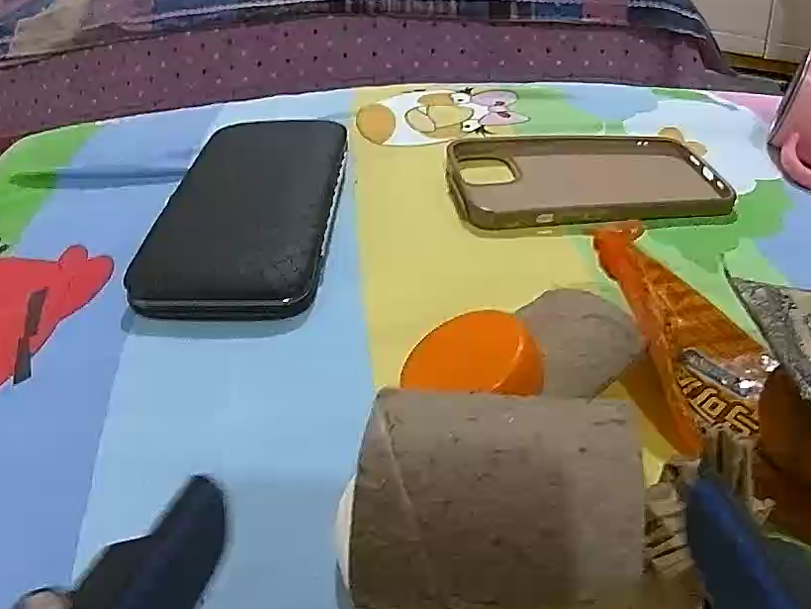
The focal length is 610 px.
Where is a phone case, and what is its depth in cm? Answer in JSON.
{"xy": [564, 176], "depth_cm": 31.3}
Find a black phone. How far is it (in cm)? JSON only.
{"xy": [240, 239], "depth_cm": 24.4}
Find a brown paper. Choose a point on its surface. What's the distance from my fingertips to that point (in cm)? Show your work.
Where the fingertips would meet: at (451, 476), depth ~ 13.1 cm
Brown paper: at (488, 502), depth ~ 10.7 cm
Ahead = object depth - fingertip depth = 10.7 - 13.1 = -2.4 cm
Right of the fingertips ~ 0.7 cm
Down from the fingertips ~ -0.1 cm
Total distance = sqrt(ahead**2 + right**2 + down**2) = sqrt((-2.4)**2 + 0.7**2 + (-0.1)**2) = 2.5 cm
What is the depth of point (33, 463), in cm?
16.5
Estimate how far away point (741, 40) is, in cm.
235.7
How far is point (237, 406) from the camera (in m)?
0.192
